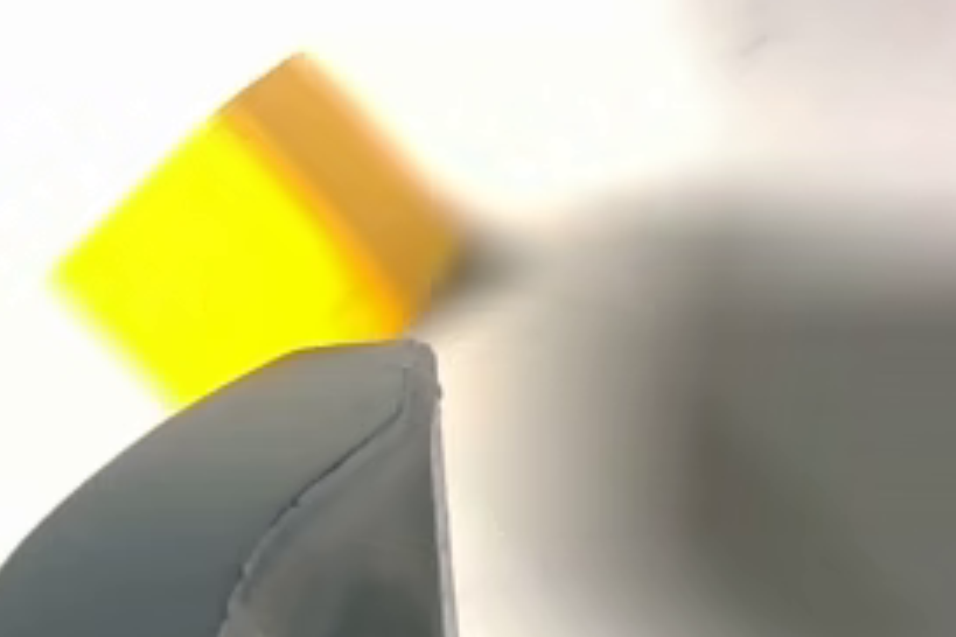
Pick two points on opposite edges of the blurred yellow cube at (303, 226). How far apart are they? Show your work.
Physical span ≈ 5.5 cm
Endpoints: (145, 374), (391, 145)
Span in the image = sqrt((391 - 145)^2 + (374 - 145)^2) = 336 px
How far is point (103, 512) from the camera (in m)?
0.096
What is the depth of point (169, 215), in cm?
19.1
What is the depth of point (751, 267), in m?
0.220
